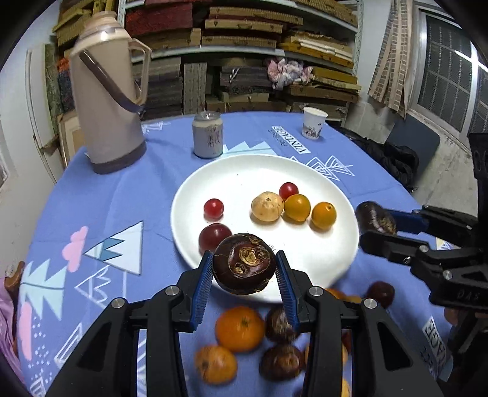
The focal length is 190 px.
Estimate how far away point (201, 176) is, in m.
0.287
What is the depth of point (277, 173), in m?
0.332
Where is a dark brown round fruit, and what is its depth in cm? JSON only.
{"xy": [244, 262], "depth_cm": 10.5}
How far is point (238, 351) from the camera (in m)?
0.133
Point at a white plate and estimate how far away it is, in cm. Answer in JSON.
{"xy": [320, 253], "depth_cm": 22.7}
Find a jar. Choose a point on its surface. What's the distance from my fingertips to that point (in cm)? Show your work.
Where the fingertips would meet: pixel (244, 256), depth ≈ 13.1 cm
Jar: pixel (207, 137), depth ≈ 35.1 cm
Forward = object depth − fingertip depth = 35.1 − 13.1 = 22.0 cm
Right of the fingertips ≈ -7.3 cm
Down from the fingertips ≈ -17.4 cm
Straight-line distance = √(forward² + right² + down²) = √(22.0² + (-7.3)² + (-17.4)²) = 29.0 cm
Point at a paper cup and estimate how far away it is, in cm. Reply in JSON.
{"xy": [313, 122], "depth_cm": 46.2}
